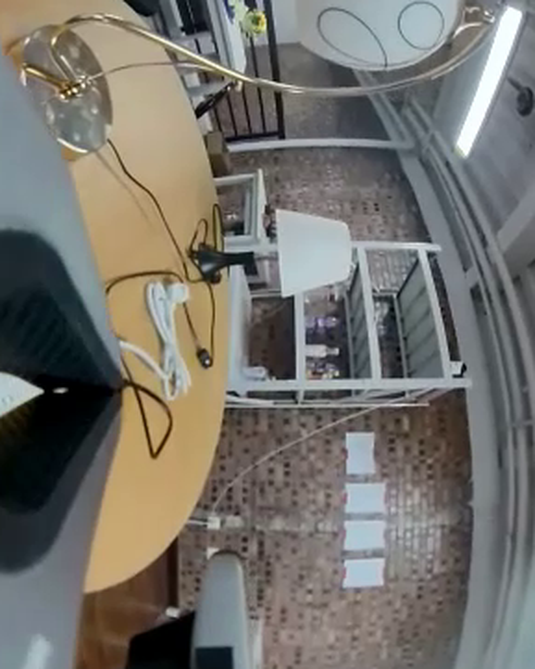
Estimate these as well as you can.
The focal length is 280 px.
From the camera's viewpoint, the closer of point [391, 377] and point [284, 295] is point [284, 295].
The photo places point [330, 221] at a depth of 0.63 m.
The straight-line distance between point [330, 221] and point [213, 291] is 0.36 m.
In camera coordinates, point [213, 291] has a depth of 0.78 m.
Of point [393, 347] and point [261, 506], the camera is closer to point [261, 506].
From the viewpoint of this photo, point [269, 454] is 1.81 m away.
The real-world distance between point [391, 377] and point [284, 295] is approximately 1.57 m.
